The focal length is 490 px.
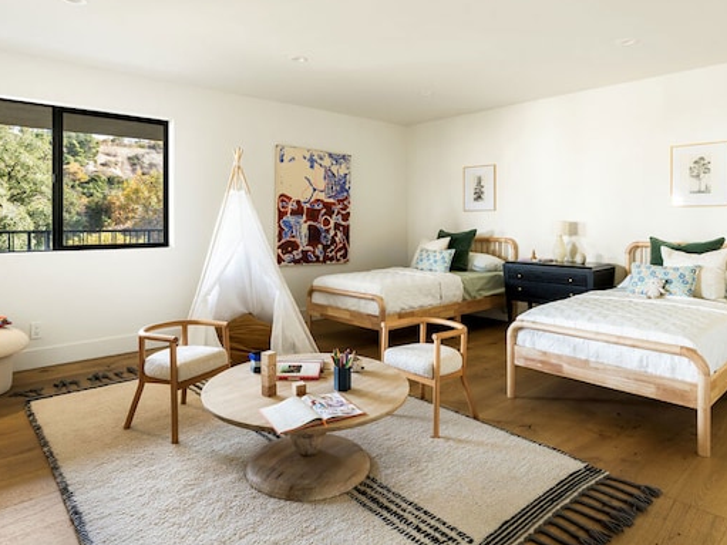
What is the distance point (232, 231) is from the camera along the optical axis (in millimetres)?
4348

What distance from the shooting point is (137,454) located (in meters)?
2.66

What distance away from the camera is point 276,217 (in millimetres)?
5699

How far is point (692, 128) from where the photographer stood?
4.62 meters

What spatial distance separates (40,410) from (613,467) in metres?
3.51

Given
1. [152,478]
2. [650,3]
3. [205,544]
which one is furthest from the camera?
[650,3]

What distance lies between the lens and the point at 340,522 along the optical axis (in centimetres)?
205

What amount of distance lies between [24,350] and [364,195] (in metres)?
4.18

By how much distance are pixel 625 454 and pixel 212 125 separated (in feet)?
15.0

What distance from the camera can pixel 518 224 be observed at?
5.93 meters

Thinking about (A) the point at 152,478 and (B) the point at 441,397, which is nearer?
(A) the point at 152,478

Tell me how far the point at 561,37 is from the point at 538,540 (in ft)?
11.2

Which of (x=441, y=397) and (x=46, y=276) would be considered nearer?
(x=441, y=397)

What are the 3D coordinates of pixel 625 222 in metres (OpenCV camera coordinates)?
(2.67, -0.51, 5.09)

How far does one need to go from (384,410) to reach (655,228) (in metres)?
3.97

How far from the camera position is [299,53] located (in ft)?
13.1

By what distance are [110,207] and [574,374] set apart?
4.22 meters

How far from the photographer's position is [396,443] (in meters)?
2.79

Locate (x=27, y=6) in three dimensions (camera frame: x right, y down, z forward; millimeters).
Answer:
(-2167, -1717, 3053)

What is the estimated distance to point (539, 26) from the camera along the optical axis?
138 inches

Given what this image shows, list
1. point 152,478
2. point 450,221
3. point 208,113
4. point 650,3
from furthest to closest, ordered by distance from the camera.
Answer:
1. point 450,221
2. point 208,113
3. point 650,3
4. point 152,478

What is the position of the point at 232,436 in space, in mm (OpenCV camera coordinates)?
(-774, 962, 2888)
